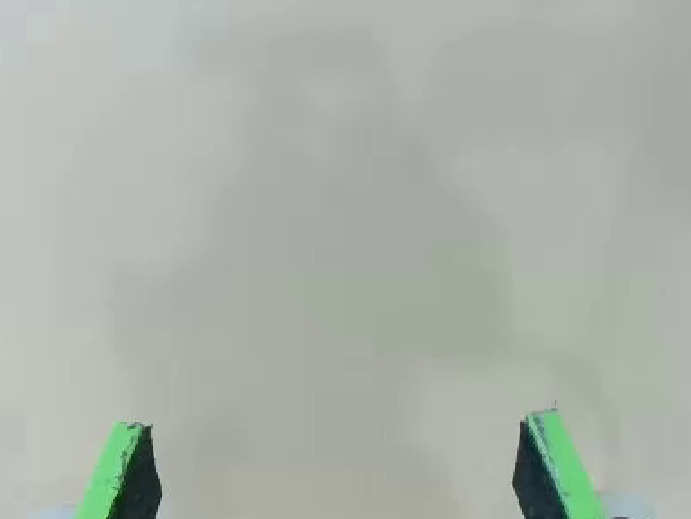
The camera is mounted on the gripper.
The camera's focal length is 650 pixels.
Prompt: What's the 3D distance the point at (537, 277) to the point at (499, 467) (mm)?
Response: 77 mm.

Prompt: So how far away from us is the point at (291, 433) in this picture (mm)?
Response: 252 mm.

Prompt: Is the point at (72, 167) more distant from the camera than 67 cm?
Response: No.

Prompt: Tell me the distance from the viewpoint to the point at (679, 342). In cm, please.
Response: 24.1 cm.

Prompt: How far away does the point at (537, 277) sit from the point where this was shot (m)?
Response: 0.250 m.

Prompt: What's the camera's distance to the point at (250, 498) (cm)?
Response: 25.1 cm.

